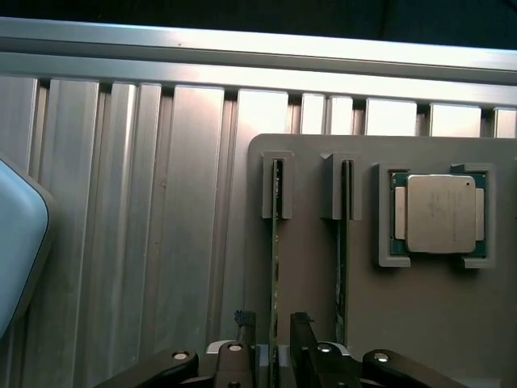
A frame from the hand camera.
(1) Give your best guess for how wide the square silver processor is.
Options: 2.6 inches | 1.5 inches
Solution: 1.5 inches
(2) Please report the distance between the lens and the square silver processor.
Options: 3.3 inches | 9.6 inches | 4.7 inches | 6.7 inches
Solution: 6.7 inches
